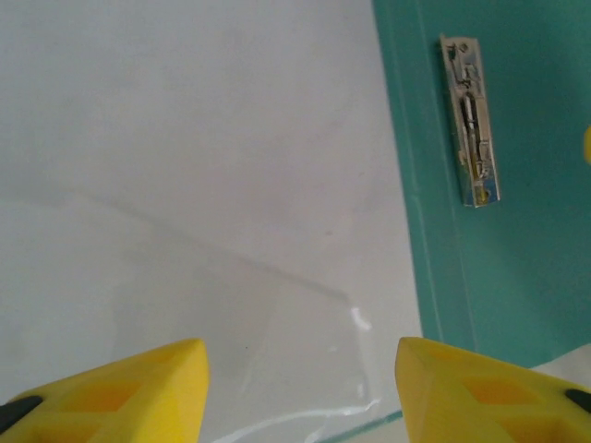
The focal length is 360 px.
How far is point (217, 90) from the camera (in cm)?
17.1
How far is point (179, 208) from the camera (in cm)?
16.5
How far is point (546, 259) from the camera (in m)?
0.231
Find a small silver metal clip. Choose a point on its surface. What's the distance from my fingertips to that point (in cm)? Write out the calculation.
Where the fingertips would meet: pixel (302, 356), depth ≈ 9.4 cm
Small silver metal clip: pixel (463, 60), depth ≈ 21.0 cm
Forward = object depth − fingertip depth = 21.0 − 9.4 = 11.6 cm
Right of the fingertips ≈ 9.6 cm
Down from the fingertips ≈ -12.9 cm
Total distance = √(forward² + right² + down²) = √(11.6² + 9.6² + (-12.9)²) = 19.8 cm
